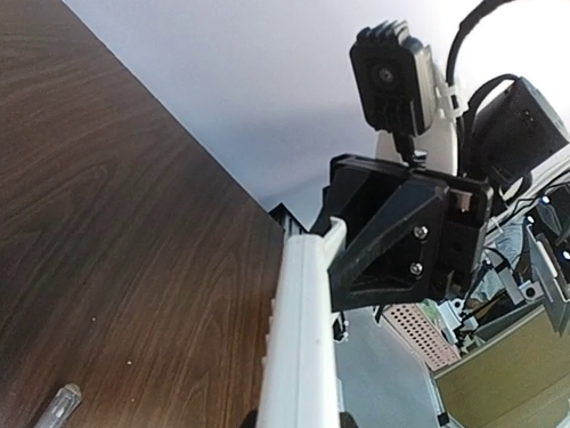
**Not the pixel distance, the real one: how far is the remote at (302, 378) from pixel (116, 166)?**
Approximately 38.8 centimeters.

**Could you figure out which of pixel (250, 82) and the remote at (302, 378) is farther away?**
Pixel (250, 82).

**63 centimeters: is pixel (244, 313) farther than that from the camera? Yes or no?**
No.

**Taking 10 centimeters as the threshold, is pixel (412, 285) beyond it from the camera? Yes or no?**
Yes.

**What's the range from the camera to pixel (54, 418)?**
Approximately 17.4 centimeters.

